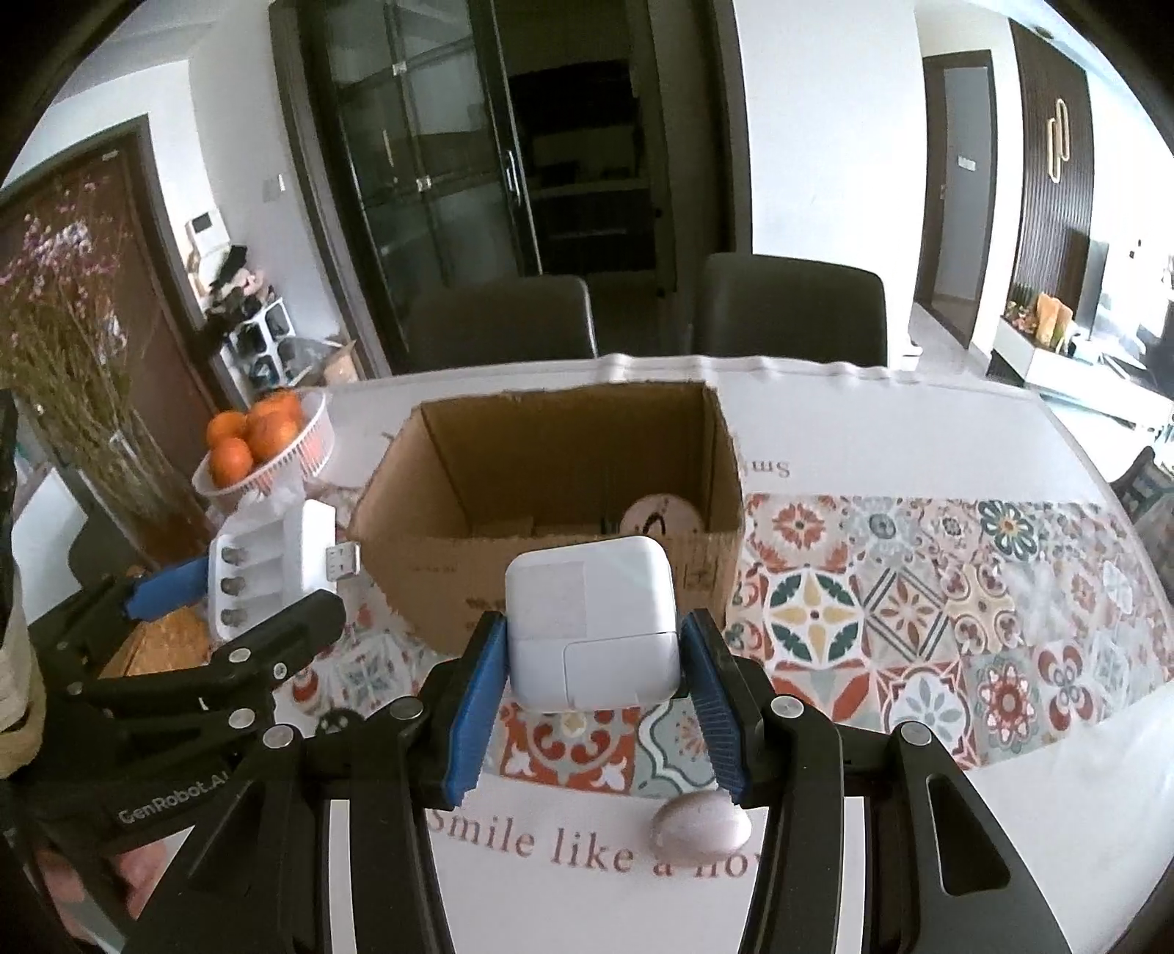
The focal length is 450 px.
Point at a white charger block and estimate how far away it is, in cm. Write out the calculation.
Pixel: (588, 610)
Endpoints: (508, 631), (675, 618)
Apparent size = sqrt((675 - 508)^2 + (631 - 618)^2) = 168 px
Actual size ≈ 4.1 cm
Depth = focal length * actual size / apparent size = 450 * 4.1 / 168 = 11.0 cm
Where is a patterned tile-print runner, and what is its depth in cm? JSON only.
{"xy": [890, 610], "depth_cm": 31.8}
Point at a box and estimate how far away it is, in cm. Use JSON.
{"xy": [483, 481], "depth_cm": 39.7}
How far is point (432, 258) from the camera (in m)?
1.468
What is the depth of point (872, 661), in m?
0.292
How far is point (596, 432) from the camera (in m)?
0.349
